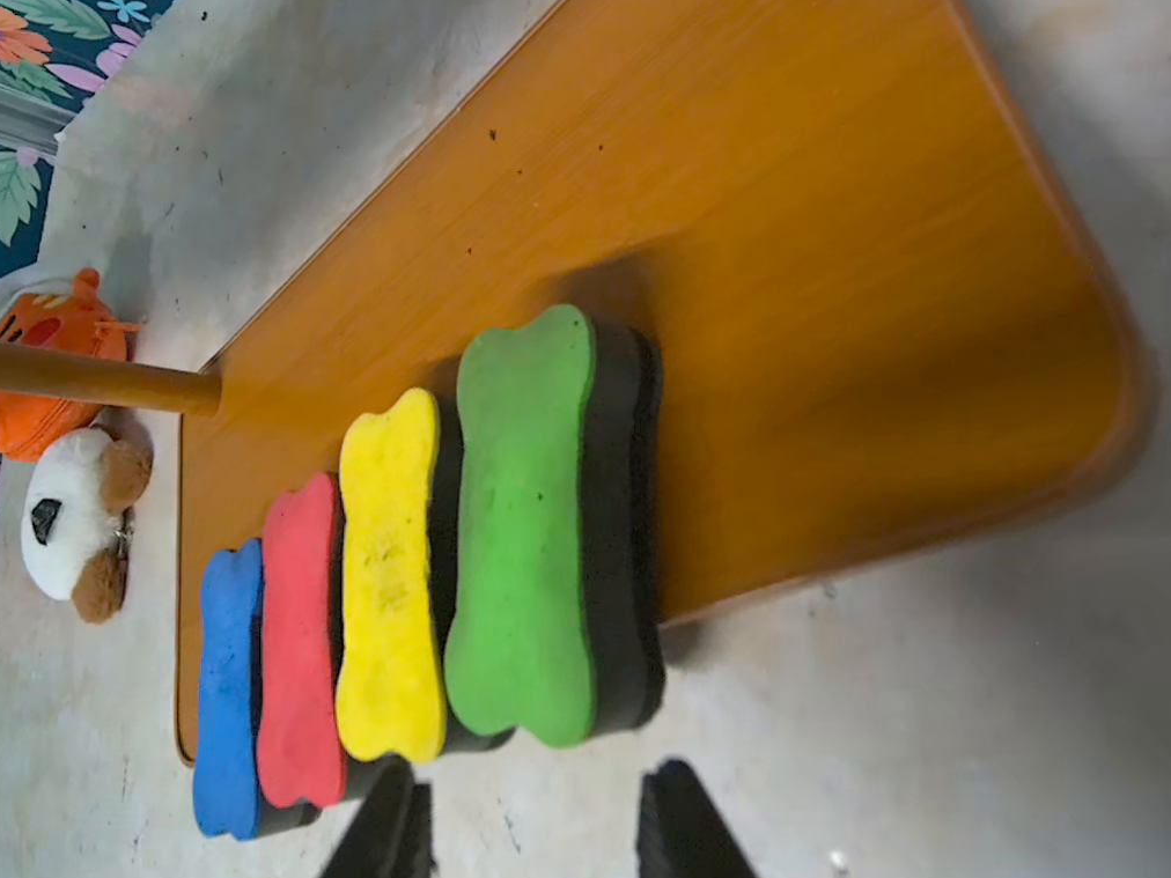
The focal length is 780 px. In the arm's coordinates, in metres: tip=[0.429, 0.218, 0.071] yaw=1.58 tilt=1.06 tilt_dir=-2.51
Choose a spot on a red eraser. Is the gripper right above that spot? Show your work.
Red eraser: at (301, 750)
Going straight down, the gripper lands at: (757, 758)
Gap right in the picture ≈ -0.101 m
Gap up in the picture ≈ -0.006 m
Picture right, in the arm's axes = (cos(yaw), sin(yaw)) = (cos(1.58), sin(1.58)) = (-0.009, 1.000)
Picture up, in the arm's axes = (-sin(yaw), cos(yaw)) = (-1.000, -0.009)
Move = gap right × picture right + gap up × picture up = -0.101 × (-0.009, 1.000) + (-0.006) × (-1.000, -0.009) = (0.007, -0.101) m
Goal = tip + move = (0.429, 0.218) + (0.007, -0.101) = (0.436, 0.117) m
Length of the move = √(0.007² + (-0.101)²) = 0.101 m
Lined up (within 0.02 m)? 0.101 ≥ 0.02, so no
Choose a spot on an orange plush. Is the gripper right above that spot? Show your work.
Orange plush: at (46, 322)
Going straight down, the gripper lands at: (757, 758)
Gap right in the picture ≈ -0.355 m
Gap up in the picture ≈ 0.158 m
Picture right, in the arm's axes = (cos(yaw), sin(yaw)) = (cos(1.58), sin(1.58)) = (-0.009, 1.000)
Picture up, in the arm's axes = (-sin(yaw), cos(yaw)) = (-1.000, -0.009)
Move = gap right × picture right + gap up × picture up = -0.355 × (-0.009, 1.000) + 0.158 × (-1.000, -0.009) = (-0.155, -0.356) m
Goal = tip + move = (0.429, 0.218) + (-0.155, -0.356) = (0.274, -0.138) m
Length of the move = √((-0.155)² + (-0.356)²) = 0.388 m
Lined up (within 0.02 m)? 0.388 ≥ 0.02, so no
